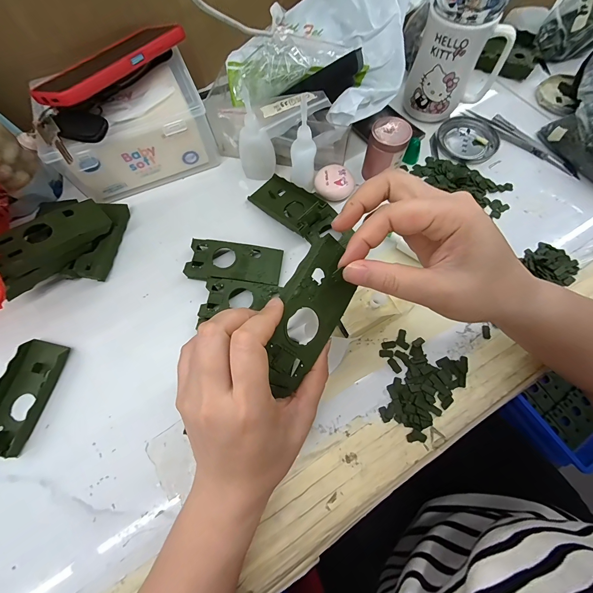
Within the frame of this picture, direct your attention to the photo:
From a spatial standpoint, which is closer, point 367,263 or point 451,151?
point 367,263

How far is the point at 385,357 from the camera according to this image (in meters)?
0.301

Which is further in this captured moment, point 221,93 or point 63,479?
point 221,93

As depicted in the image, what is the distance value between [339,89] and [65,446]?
0.459m

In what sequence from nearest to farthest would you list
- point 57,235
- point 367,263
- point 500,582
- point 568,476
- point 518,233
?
point 367,263 → point 500,582 → point 57,235 → point 518,233 → point 568,476

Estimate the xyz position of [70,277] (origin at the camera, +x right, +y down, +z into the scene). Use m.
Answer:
(-0.255, -0.021, 0.330)

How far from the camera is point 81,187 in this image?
35.3 cm

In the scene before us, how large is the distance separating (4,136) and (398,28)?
0.457 meters

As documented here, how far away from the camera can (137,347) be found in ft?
1.031

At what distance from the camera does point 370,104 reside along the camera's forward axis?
32.9 centimetres

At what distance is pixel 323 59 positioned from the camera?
332 millimetres

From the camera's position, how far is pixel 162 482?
0.880ft

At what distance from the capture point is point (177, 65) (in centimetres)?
35.4

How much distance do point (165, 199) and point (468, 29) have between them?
1.306 feet

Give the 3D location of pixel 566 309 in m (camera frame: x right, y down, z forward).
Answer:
(0.177, 0.009, 0.192)

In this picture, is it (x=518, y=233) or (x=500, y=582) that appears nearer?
(x=500, y=582)

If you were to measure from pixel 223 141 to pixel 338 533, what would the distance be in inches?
18.30

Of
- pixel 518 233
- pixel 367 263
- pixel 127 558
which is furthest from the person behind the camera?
pixel 518 233

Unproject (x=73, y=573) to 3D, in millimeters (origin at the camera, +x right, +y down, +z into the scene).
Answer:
(-186, 231, 244)

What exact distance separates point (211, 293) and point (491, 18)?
1.390 feet

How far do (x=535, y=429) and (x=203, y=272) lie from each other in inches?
40.19

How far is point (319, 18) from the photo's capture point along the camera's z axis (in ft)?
1.161

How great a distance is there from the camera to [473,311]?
0.177m
